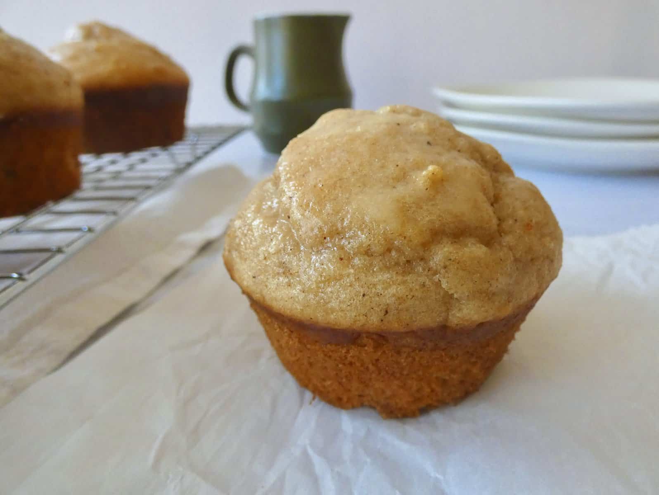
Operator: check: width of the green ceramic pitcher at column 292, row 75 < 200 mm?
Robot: yes
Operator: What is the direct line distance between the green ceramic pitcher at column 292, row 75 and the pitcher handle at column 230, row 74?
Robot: 74 mm
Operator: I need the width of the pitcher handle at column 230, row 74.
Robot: 25 mm
